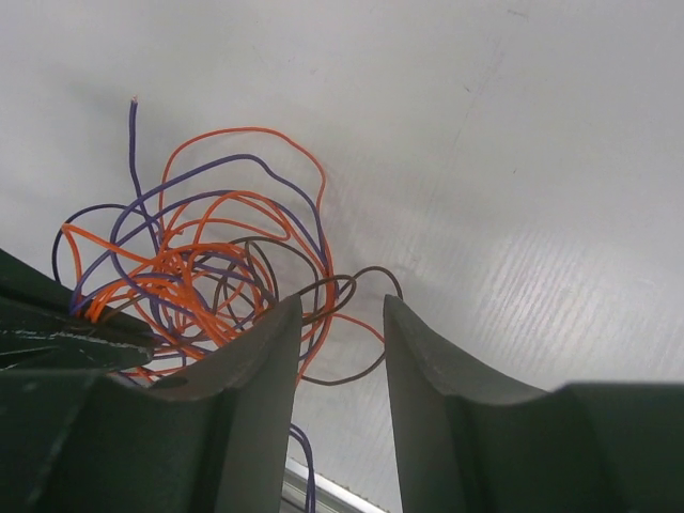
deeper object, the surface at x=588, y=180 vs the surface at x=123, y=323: surface at x=588, y=180
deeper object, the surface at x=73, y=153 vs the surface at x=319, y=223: surface at x=73, y=153
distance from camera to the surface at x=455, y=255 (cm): 22.4
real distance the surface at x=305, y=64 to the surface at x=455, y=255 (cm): 14.1
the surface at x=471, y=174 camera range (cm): 22.4
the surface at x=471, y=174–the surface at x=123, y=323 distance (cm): 18.1
